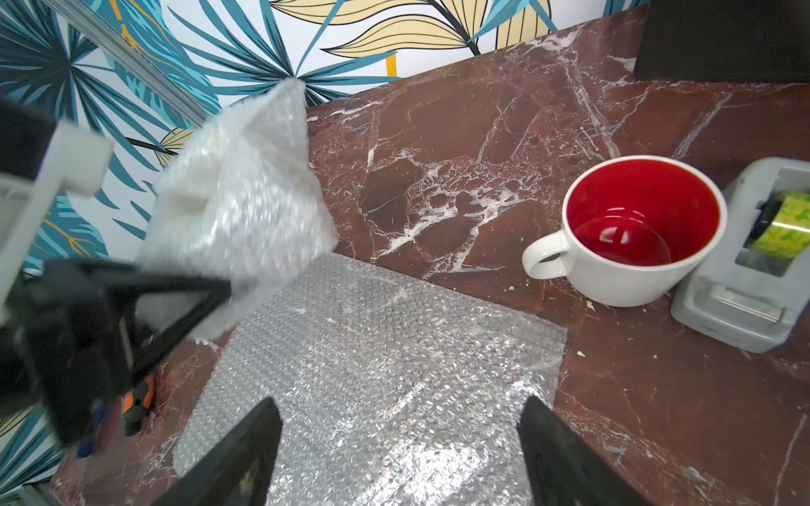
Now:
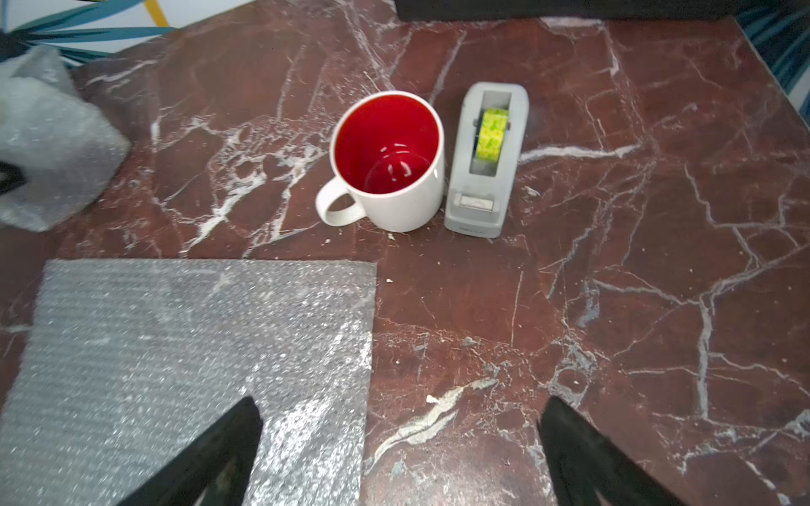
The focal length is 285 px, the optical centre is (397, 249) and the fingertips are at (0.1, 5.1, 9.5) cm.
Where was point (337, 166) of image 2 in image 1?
[568, 223]
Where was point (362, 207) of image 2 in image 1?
[567, 267]
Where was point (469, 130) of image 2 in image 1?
[747, 212]
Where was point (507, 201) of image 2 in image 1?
[799, 313]
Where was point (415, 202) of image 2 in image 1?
[651, 280]
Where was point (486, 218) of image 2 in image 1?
[758, 327]
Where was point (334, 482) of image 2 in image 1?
out of view
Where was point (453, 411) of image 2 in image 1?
out of view
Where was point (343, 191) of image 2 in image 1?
[563, 248]
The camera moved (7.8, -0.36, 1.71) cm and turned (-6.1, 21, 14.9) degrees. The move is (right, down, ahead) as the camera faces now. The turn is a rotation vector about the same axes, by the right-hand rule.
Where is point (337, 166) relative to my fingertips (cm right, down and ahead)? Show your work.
Match in image 1: (568, 223)
Lens distortion: small
Corrected for the turn = (568, 223) rotated by (6.1, -21, -14.9) degrees = (436, 171)
Parallax in x = 436 − 337 = 99 px
Pixels from centre = 436 − 397 = 39 px
Depth = (focal length × move right − pixels from centre × move ahead) ÷ parallax = (285 × 7.8 − 39 × 1.71) ÷ 99 = (2223 − 66.69) ÷ 99 = 2156.31 ÷ 99 = 21.8 cm
Right of the camera ≈ -4.6 cm
Down from the camera ≈ -5.9 cm
Offset = (right, down, depth) − fingertips = (-4.6, -5.9, 21.8) − (0.1, 5.1, 9.5) = (-4.7, -11.0, 12.3) cm
Would the fingertips close on that exact spot? no
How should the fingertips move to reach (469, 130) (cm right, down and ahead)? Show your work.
Match in image 1: (747, 212)
Lens distortion: small
Corrected for the turn = (747, 212) rotated by (6.1, -21, -14.9) degrees = (549, 139)
Parallax in x = 549 − 469 = 80 px
Pixels from centre = 549 − 397 = 152 px
Depth = (focal length × move right − pixels from centre × move ahead) ÷ parallax = (285 × 7.8 − 152 × 1.71) ÷ 80 = (2223 − 259.92) ÷ 80 = 1963.08 ÷ 80 = 24.5 cm
Right of the camera ≈ 6.2 cm
Down from the camera ≈ -9.5 cm
Offset = (right, down, depth) − fingertips = (6.2, -9.5, 24.5) − (0.1, 5.1, 9.5) = (6.1, -14.6, 15.0) cm
Would the fingertips close on that exact spot? no
